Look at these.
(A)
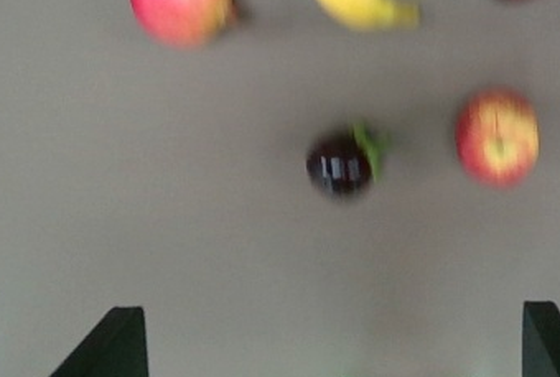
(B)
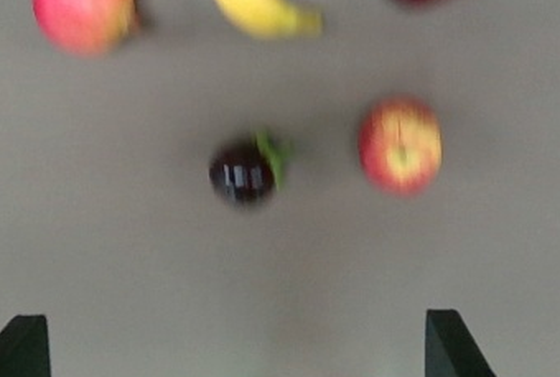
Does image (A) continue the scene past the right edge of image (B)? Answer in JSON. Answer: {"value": "no"}
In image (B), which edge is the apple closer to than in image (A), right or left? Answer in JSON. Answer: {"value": "left"}
